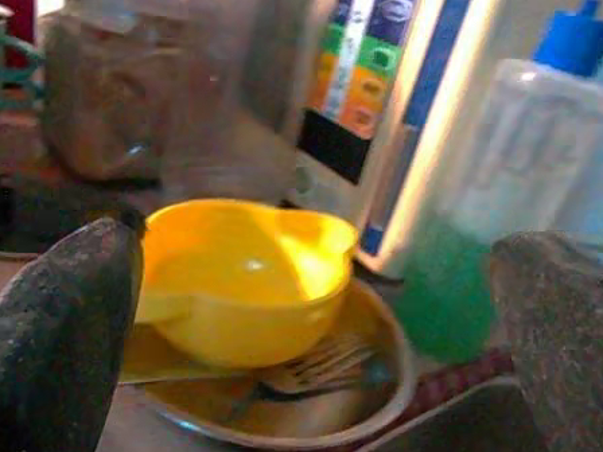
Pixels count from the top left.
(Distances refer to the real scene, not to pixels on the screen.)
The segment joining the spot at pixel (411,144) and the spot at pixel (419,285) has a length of 85 mm.
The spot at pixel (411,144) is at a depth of 328 mm.
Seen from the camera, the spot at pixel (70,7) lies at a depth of 372 mm.
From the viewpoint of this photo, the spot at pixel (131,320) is 92 mm away.
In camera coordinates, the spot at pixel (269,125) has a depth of 386 mm.
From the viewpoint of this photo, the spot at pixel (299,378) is 259 mm away.
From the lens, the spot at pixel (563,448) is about 80 mm away.
